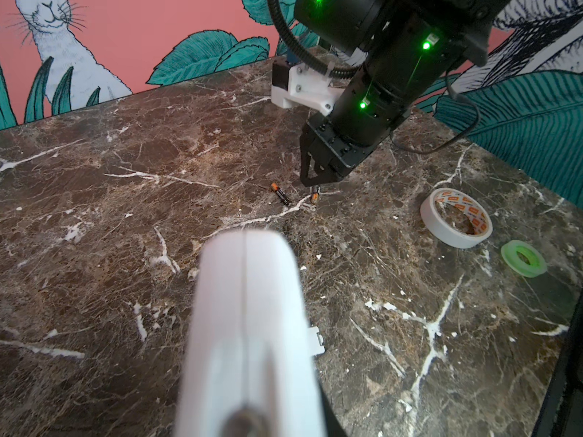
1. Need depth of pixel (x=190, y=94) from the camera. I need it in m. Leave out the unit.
0.476
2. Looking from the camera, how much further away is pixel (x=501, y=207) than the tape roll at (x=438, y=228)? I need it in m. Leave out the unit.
0.074
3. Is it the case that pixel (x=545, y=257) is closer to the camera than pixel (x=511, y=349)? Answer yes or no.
No
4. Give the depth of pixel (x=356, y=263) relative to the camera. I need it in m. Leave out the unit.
0.345
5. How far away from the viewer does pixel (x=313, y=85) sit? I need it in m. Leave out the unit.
0.271
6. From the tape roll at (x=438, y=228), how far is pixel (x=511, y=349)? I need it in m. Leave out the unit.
0.151
